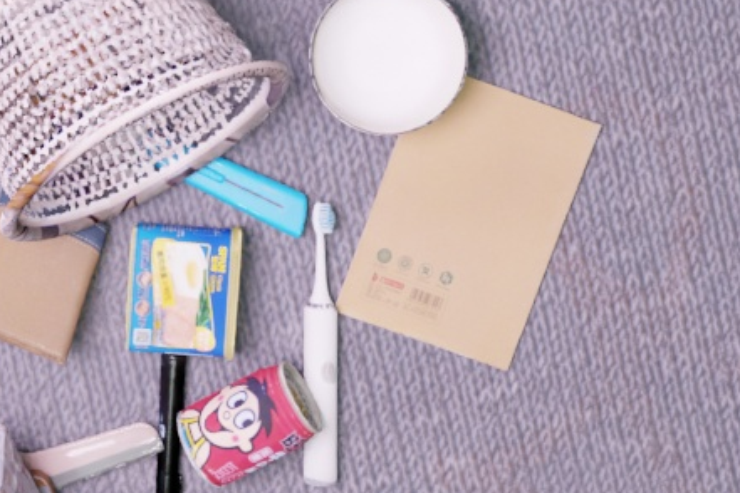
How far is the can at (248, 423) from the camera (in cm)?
117.0
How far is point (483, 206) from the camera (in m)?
1.197
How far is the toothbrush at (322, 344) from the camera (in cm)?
119.6
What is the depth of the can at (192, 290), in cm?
117.4
